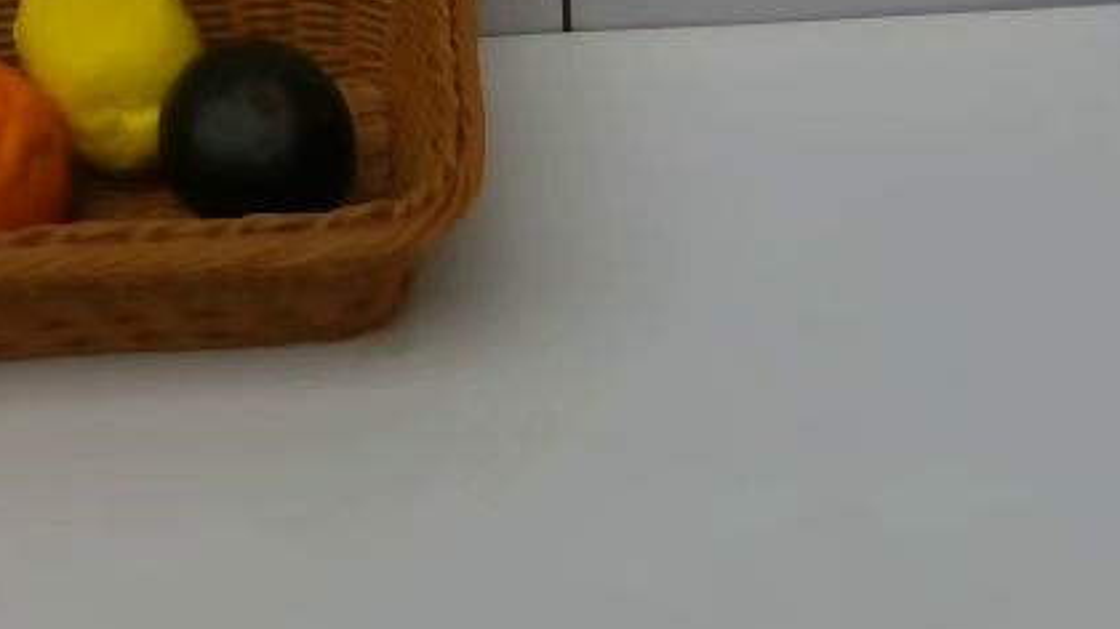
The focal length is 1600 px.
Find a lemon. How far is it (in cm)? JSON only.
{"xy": [108, 35], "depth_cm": 53.1}
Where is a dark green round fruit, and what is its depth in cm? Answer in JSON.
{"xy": [257, 129], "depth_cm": 51.2}
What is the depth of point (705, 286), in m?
0.551
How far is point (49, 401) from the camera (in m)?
0.516
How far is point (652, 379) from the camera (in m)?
0.520
